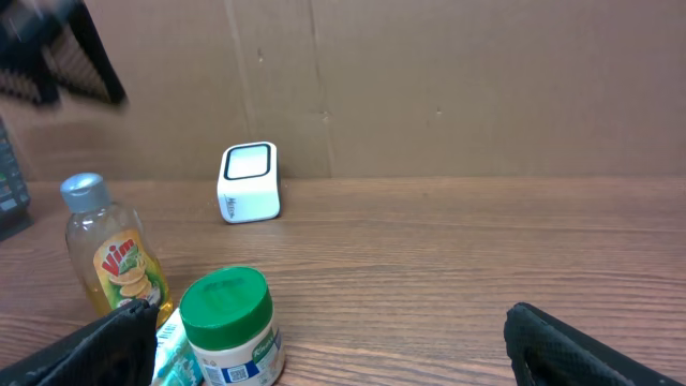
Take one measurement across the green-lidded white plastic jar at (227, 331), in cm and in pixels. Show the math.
Actual span ≈ 6.0 cm
Opposite edges: (190, 342), (274, 319)
Span in the image = √((274 - 190)² + (342 - 319)²) = 87 px
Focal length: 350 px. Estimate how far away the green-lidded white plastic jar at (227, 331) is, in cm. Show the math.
Distance = focal length × actual span / span in the image = 350 × 6.0 / 87 = 24.1 cm
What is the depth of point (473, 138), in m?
0.577
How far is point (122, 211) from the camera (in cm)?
31.4
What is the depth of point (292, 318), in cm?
34.5
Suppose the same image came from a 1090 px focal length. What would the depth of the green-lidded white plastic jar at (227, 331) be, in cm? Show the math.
Distance = focal length × actual span / span in the image = 1090 × 6.0 / 87 = 75.2 cm
